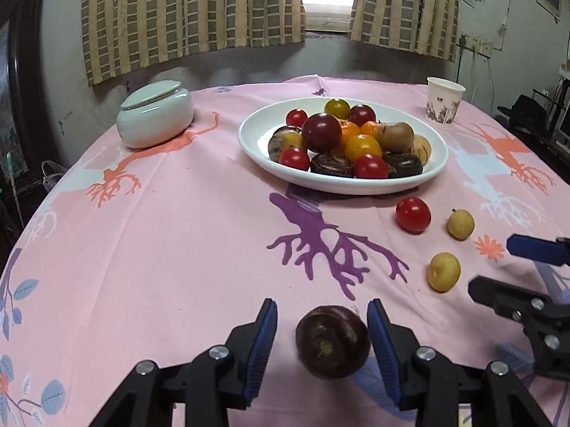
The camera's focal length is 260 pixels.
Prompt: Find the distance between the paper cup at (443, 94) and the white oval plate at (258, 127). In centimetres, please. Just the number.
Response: 30.9

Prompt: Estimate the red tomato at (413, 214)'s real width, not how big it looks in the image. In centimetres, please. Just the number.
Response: 3.2

